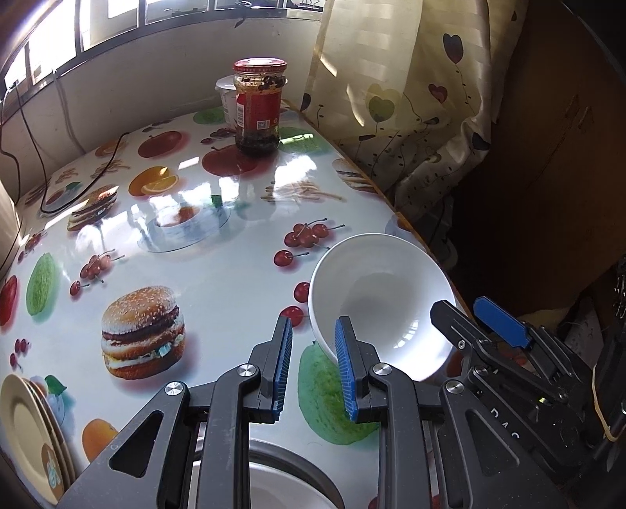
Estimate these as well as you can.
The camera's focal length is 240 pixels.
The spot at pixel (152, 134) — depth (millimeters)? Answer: 326
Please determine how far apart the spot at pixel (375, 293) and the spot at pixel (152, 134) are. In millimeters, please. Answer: 455
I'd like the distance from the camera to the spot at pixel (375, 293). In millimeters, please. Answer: 177
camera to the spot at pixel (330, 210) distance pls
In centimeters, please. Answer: 26.6
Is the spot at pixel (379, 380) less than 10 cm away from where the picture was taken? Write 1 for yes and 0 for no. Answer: 1
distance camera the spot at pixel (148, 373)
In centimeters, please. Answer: 14.8
